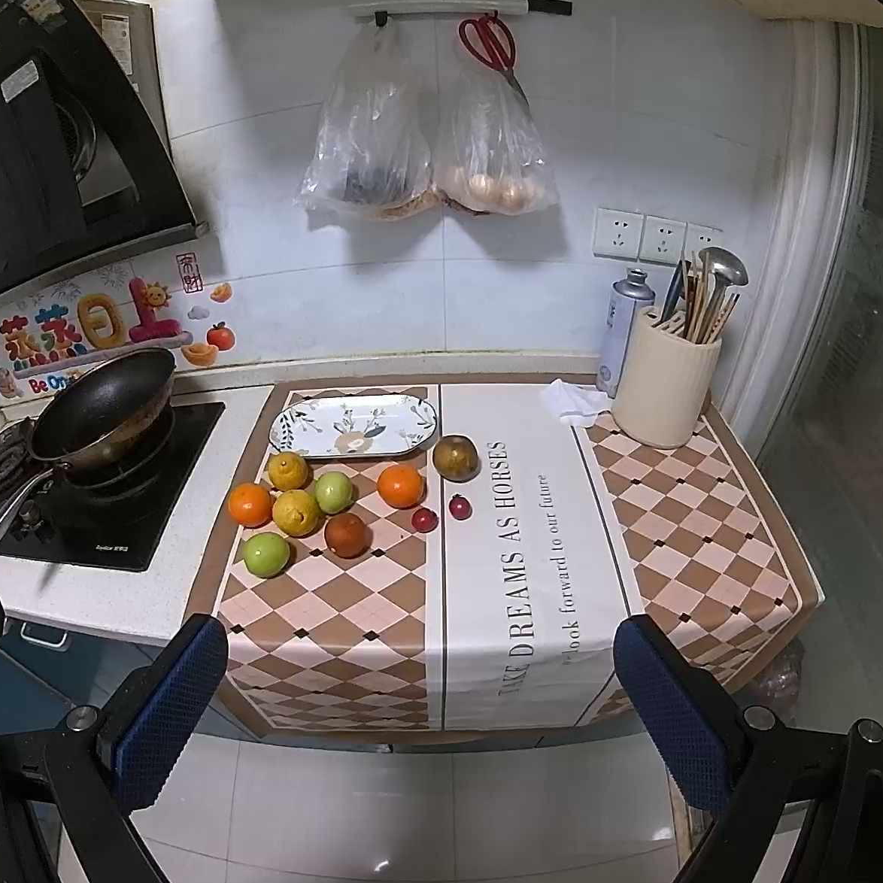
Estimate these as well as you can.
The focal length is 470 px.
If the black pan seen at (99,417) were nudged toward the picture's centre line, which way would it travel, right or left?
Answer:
Right.
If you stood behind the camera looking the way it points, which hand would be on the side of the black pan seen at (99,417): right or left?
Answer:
Left.
